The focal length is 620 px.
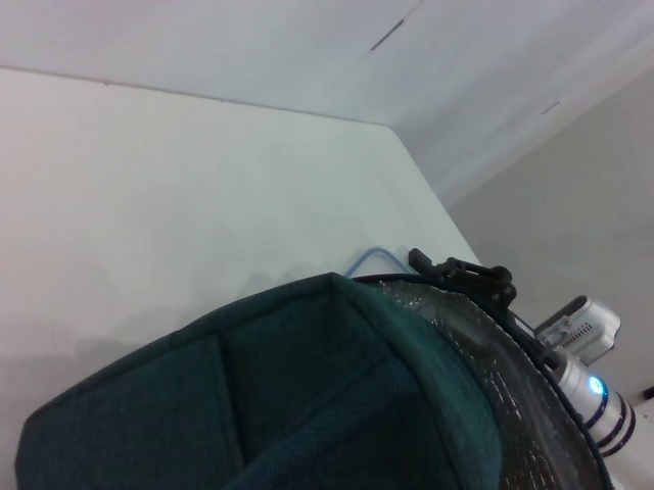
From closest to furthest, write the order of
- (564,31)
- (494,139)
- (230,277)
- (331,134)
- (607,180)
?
(230,277)
(331,134)
(564,31)
(494,139)
(607,180)

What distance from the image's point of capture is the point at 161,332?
383mm

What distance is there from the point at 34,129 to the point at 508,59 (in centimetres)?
64.5

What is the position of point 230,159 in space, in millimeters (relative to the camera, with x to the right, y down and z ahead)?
(-78, -76, 536)

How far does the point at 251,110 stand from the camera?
1.958 ft

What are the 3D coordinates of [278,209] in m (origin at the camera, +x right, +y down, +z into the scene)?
(-0.038, -0.034, 0.553)

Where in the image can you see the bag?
(308, 409)

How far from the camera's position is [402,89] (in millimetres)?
748

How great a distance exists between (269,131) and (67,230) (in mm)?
274

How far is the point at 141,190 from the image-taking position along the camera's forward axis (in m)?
0.44

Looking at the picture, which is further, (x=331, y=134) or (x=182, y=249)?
(x=331, y=134)

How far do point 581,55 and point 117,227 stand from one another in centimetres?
84.4

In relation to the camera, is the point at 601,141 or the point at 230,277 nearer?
the point at 230,277

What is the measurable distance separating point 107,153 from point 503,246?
4.033 ft

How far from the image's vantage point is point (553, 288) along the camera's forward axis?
1443 mm

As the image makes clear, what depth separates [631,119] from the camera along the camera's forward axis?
1355mm

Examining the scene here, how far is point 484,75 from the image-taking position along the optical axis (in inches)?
33.26

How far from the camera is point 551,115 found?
1258mm
